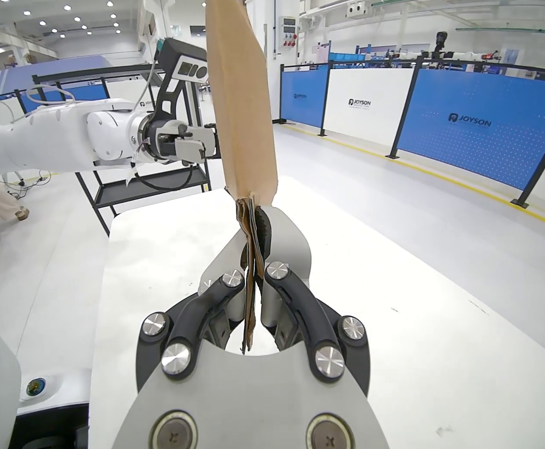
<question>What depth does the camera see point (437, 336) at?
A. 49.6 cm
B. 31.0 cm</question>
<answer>B</answer>
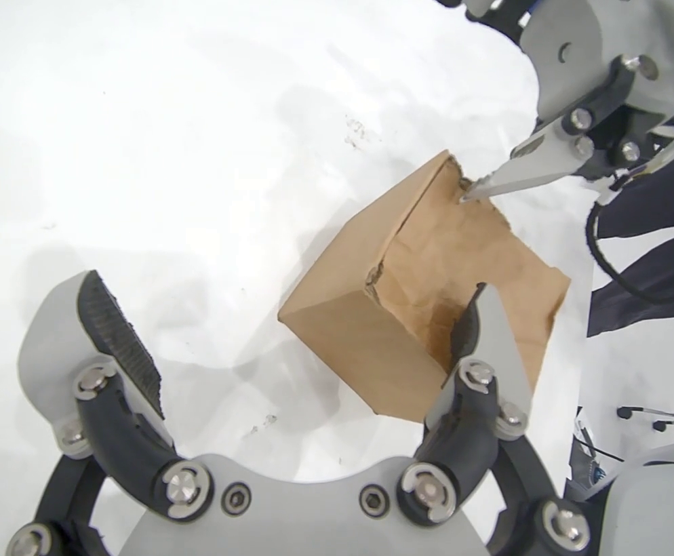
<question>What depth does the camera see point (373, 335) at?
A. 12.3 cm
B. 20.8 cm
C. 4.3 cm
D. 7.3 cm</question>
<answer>A</answer>
